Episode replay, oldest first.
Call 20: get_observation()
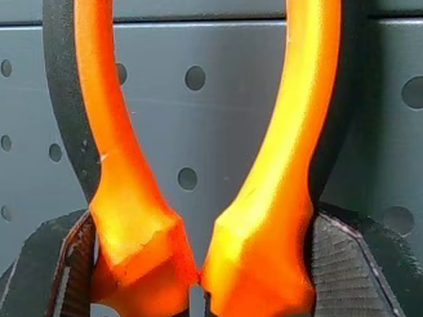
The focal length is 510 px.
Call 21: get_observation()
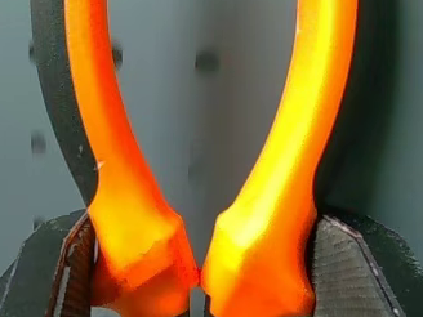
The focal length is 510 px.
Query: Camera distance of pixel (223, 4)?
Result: About 0.119 m.
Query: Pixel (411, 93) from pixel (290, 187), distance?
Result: About 0.042 m.
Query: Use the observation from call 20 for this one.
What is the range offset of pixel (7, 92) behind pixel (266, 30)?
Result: About 0.048 m.
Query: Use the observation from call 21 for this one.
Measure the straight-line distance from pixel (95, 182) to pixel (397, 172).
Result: About 0.067 m.
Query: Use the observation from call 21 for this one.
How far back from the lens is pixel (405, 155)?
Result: About 0.112 m.
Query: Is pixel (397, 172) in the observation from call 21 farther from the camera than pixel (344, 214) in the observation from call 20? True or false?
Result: True.
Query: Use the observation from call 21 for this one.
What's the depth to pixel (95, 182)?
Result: About 0.079 m.
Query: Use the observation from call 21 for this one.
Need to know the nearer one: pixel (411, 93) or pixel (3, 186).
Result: Pixel (411, 93).
